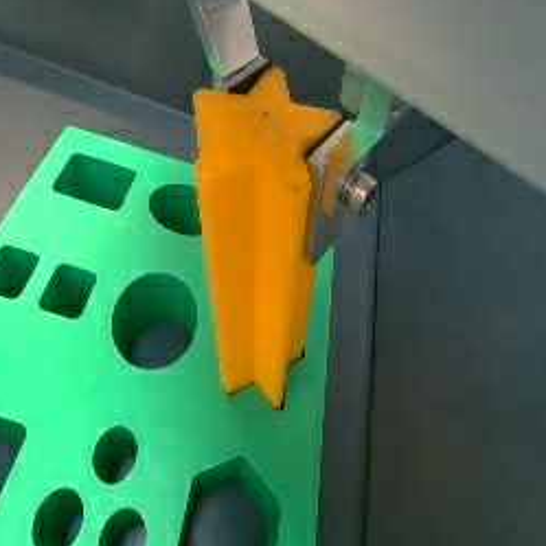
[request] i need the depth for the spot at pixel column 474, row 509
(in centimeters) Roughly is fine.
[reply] 19 centimeters
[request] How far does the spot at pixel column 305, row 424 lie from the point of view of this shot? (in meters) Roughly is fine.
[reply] 0.19 meters
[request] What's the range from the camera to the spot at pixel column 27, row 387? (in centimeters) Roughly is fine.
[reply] 18 centimeters
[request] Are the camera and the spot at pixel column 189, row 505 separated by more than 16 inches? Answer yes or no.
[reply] no
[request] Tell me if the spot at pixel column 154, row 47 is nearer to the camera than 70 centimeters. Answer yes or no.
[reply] yes
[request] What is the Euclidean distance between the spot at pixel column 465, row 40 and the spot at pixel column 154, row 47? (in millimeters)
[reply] 369 millimeters
